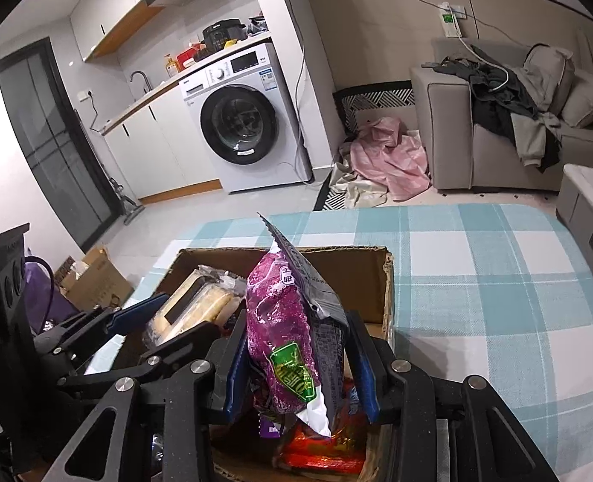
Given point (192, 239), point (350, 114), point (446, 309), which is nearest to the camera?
point (446, 309)

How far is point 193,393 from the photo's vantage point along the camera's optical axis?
6.1 centimetres

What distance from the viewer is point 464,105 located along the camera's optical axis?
2.495ft

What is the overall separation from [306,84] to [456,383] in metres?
1.356

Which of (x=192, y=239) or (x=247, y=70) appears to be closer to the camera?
(x=192, y=239)

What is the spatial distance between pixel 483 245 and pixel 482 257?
21 millimetres

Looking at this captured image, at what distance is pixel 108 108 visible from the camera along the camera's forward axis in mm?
1730

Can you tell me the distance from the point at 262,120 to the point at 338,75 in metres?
0.697

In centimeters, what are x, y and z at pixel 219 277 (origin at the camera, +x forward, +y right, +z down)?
(18.7, -5.7, 2.6)

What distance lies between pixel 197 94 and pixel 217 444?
1.563 meters

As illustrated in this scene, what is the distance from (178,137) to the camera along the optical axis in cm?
162.4

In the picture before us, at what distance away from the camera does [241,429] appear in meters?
0.178

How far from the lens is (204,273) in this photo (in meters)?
0.193

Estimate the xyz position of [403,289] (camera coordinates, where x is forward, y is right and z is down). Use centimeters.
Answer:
(25.6, 11.2, 5.0)

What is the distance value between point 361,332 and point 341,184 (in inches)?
49.62

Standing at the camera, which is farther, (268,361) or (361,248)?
(361,248)

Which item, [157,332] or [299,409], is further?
[157,332]

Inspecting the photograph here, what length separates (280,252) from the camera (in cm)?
10.2

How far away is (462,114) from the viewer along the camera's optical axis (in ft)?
2.589

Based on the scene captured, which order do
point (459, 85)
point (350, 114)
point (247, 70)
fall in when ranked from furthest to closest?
point (350, 114) > point (247, 70) > point (459, 85)

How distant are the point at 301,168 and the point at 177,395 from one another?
4.739 feet

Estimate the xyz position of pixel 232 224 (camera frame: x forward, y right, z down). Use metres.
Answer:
(0.467, -0.116, -0.030)

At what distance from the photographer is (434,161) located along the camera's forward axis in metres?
0.988
